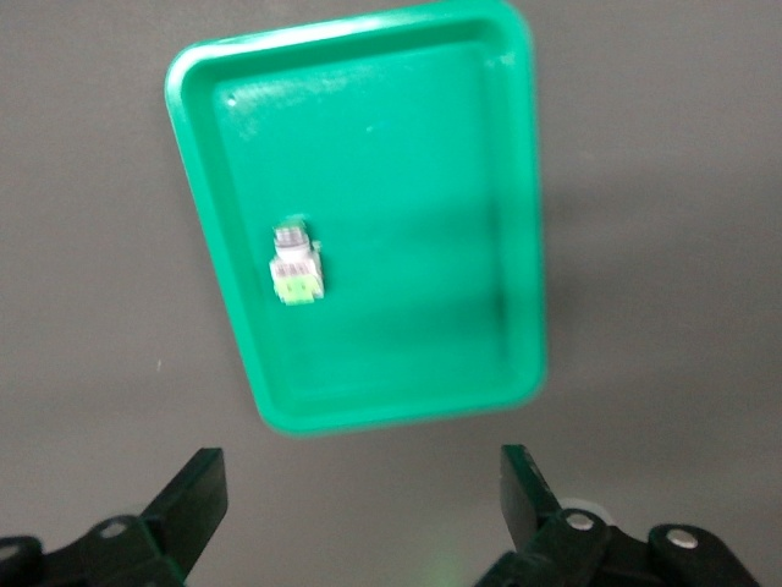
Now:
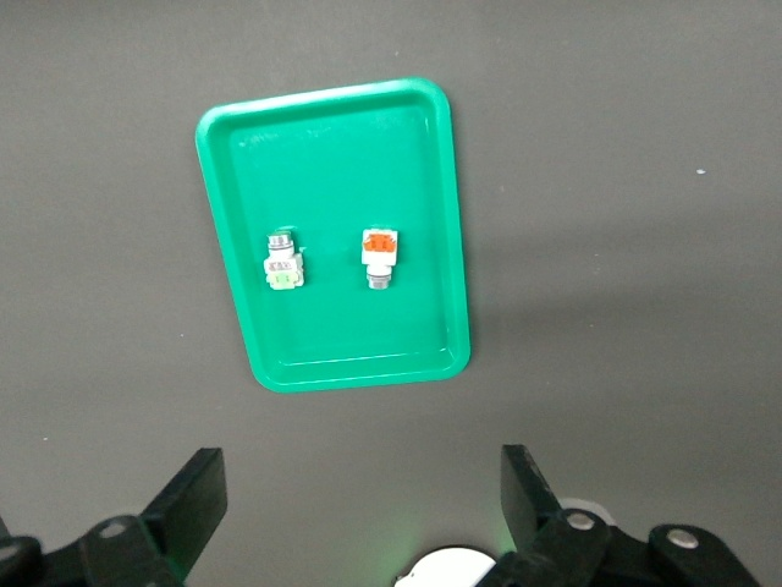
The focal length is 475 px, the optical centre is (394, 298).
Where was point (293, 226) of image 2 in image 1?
[307, 215]
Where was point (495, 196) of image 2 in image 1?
[578, 165]
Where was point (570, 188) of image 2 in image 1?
[676, 152]
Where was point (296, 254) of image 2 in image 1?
[312, 253]
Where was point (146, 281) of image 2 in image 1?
[105, 297]
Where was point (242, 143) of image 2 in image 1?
[231, 101]
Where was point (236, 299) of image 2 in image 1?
[232, 316]
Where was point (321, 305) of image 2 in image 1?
[346, 317]
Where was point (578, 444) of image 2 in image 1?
[663, 470]
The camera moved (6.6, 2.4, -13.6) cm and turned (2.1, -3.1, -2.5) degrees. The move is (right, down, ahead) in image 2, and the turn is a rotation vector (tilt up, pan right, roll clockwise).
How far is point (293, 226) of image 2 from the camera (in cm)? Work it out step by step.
Match in image 1: (307, 215)
Lens distortion: small
Corrected for the turn = (307, 215) rotated by (-2.1, 3.1, 2.5) degrees = (337, 230)
Parallax in x = 337 − 293 = 44 px
Pixels from centre = 337 − 394 = -57 px
Depth = (focal length × move right − pixels from centre × move ahead) / parallax = (475 × 6.6 − (-57) × (-13.6)) / 44 = (3135 − 775.2) / 44 = 2359.8 / 44 = 53.6 cm
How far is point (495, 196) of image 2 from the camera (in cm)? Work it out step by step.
Match in image 1: (578, 165)
Lens distortion: small
Corrected for the turn = (578, 165) rotated by (-2.1, 3.1, 2.5) degrees = (612, 190)
Parallax in x = 612 − 495 = 117 px
Pixels from centre = 612 − 394 = 218 px
Depth = (focal length × move right − pixels from centre × move ahead) / parallax = (475 × 6.6 − 218 × (-13.6)) / 117 = (3135 − (-2964.8)) / 117 = 6099.8 / 117 = 52.1 cm
